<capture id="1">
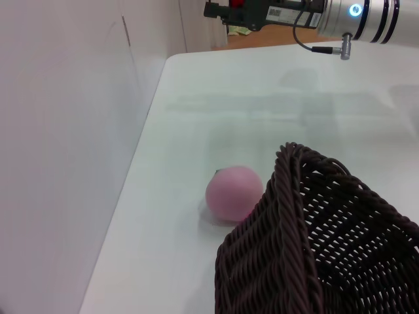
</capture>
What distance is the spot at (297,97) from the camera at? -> ~63.5 cm
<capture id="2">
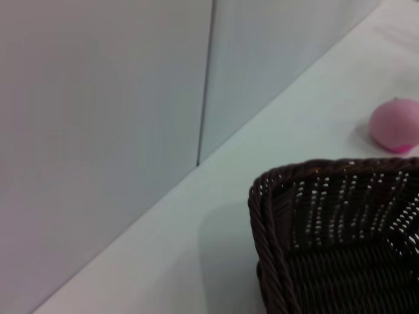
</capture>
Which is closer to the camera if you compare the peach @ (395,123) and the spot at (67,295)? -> the spot at (67,295)
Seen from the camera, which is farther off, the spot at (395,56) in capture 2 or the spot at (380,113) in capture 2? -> the spot at (395,56) in capture 2
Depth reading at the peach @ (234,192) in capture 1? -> ~42.7 cm
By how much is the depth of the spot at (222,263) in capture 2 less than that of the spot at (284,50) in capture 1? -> 39.0 cm
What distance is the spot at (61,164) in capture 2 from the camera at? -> ~26.4 cm
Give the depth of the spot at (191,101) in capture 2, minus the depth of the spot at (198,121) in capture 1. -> -26.1 cm
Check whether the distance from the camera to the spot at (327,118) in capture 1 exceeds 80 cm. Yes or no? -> no
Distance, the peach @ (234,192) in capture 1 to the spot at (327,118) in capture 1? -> ~23.6 cm
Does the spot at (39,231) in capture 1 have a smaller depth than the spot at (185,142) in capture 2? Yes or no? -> yes
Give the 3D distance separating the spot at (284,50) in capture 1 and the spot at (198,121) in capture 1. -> ~26.1 cm
